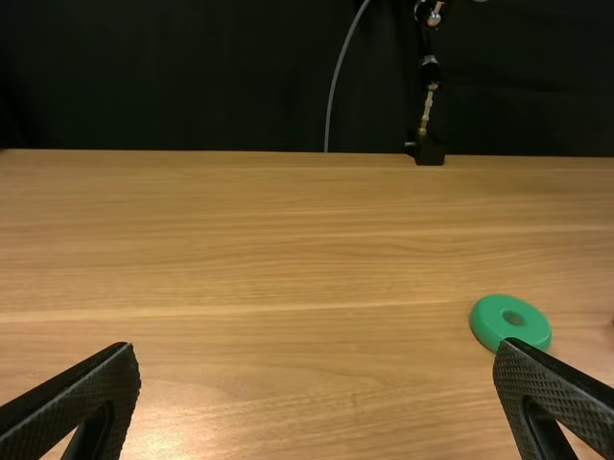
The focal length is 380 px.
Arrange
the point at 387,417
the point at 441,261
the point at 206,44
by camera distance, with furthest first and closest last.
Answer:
the point at 206,44 > the point at 441,261 > the point at 387,417

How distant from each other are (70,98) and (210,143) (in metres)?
0.226

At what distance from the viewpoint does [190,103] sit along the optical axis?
2.040ft

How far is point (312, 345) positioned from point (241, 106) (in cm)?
47.8

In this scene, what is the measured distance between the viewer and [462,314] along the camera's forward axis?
1.035 ft

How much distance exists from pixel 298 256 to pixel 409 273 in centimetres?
10.8

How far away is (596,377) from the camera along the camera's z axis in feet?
0.885

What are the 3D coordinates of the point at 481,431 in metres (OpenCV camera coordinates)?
(0.105, 0.126, 0.229)

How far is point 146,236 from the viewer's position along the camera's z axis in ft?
1.255

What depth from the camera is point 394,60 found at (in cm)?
62.7

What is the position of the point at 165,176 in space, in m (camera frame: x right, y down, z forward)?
(-0.194, -0.069, 0.501)

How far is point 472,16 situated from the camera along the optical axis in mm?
626

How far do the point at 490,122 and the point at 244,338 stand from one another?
659 mm

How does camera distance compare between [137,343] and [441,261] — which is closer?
[137,343]

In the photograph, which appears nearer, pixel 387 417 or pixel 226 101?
pixel 387 417

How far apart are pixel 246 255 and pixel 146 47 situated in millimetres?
412

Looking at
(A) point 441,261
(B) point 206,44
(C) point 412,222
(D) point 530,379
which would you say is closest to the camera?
(D) point 530,379

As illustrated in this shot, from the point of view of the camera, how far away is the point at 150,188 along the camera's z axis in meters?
0.469

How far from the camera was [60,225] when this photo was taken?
38.9 cm

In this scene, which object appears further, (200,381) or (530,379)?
(200,381)

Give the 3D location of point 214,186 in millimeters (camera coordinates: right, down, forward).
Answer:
(-124, -54, 486)

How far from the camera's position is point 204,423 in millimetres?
223

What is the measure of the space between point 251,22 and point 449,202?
0.403 meters
